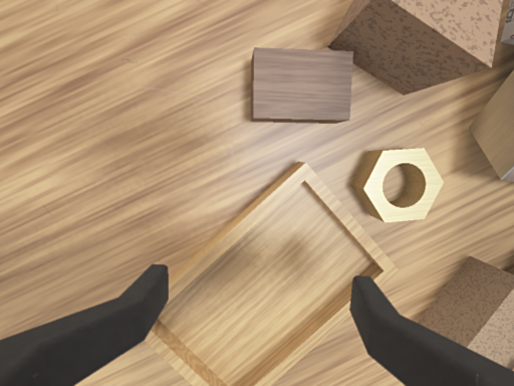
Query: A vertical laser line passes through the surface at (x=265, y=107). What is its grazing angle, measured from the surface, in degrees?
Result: 90
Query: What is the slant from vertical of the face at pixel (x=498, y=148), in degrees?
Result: 0
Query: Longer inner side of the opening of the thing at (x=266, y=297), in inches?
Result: 4.5
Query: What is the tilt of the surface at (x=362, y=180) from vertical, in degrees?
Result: 1
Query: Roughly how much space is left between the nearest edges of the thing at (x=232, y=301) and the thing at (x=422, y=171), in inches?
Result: 0.4
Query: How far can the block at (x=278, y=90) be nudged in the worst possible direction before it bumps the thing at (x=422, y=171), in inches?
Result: 1.0
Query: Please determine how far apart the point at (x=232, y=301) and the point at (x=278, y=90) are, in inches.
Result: 4.7
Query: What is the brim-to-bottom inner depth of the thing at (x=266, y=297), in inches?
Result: 0.6
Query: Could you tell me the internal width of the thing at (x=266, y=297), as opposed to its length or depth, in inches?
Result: 2.7
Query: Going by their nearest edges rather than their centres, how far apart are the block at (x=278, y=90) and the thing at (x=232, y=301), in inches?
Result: 0.9
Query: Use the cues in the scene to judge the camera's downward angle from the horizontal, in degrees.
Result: 81
